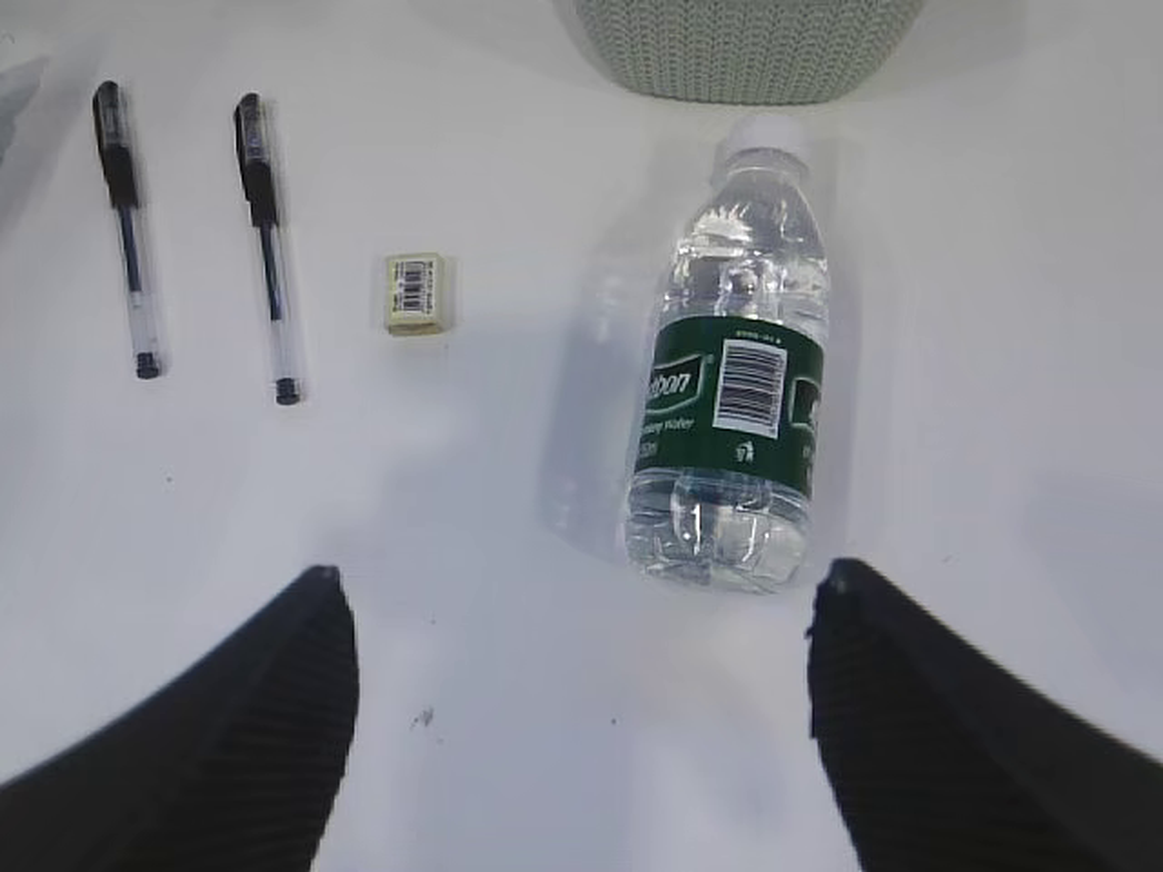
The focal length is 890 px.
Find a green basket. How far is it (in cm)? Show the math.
Pixel: (760, 53)
Edge pixels: (598, 52), (891, 52)
Size in the image = 891 - 598 = 293 px
Real size ≈ 11.8 cm
Depth = focal length · real size / size in the image = 890 · 11.8 / 293 = 35.8 cm
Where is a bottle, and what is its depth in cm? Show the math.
Pixel: (720, 489)
Edge pixels: (656, 342), (822, 359)
Size in the image = √((822 - 656)² + (359 - 342)²) = 167 px
Real size ≈ 5.6 cm
Depth = focal length · real size / size in the image = 890 · 5.6 / 167 = 29.8 cm
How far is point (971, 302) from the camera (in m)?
0.353
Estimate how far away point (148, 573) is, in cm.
34.0
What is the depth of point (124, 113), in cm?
41.4
